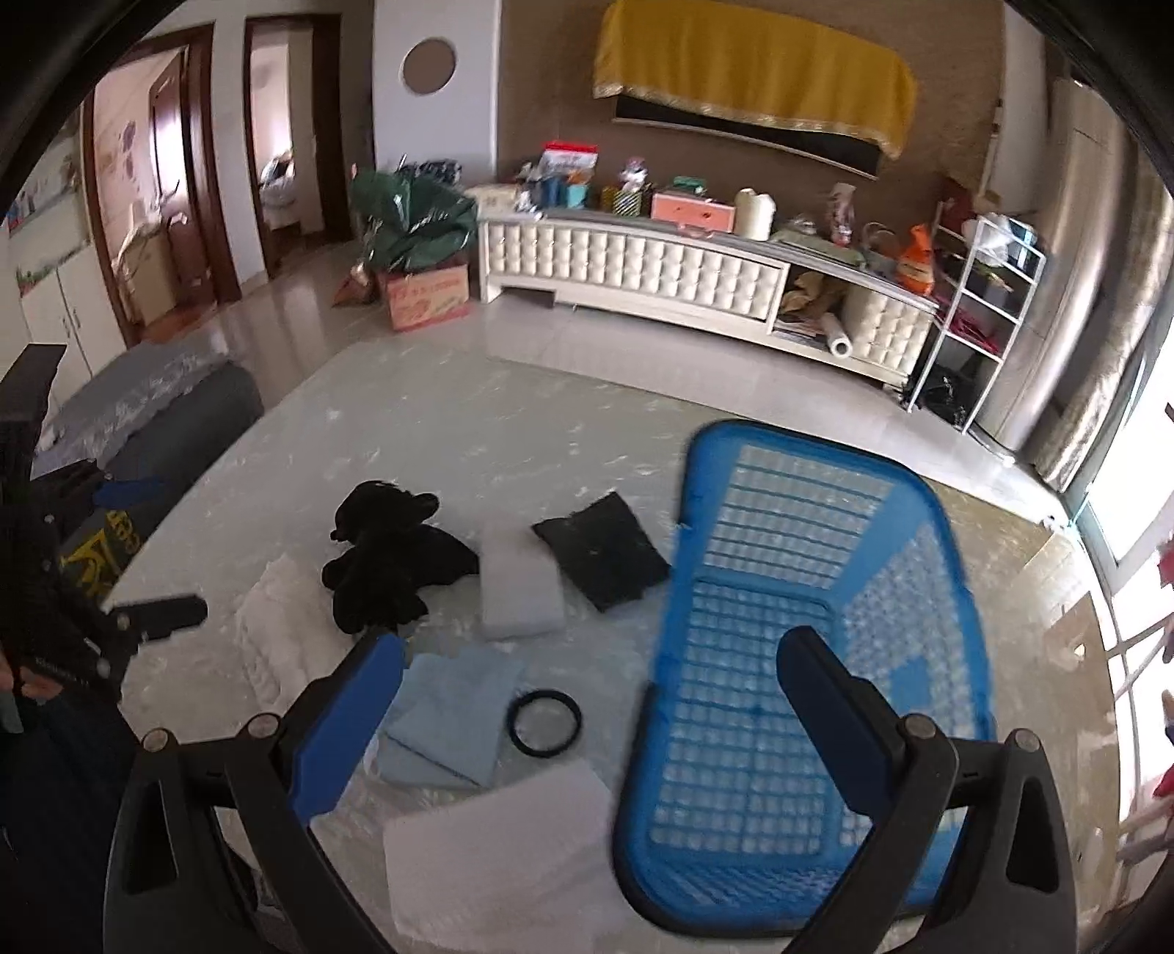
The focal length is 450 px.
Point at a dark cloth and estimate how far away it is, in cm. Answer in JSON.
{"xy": [602, 551], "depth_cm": 29.0}
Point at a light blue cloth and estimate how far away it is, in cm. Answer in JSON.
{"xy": [448, 712], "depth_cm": 21.8}
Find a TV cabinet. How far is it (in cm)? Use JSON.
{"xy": [661, 272], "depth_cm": 132.6}
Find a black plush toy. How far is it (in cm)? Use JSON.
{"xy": [389, 551], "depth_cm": 23.1}
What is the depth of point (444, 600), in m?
0.268
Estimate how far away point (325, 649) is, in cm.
23.2
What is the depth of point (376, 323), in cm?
143.3
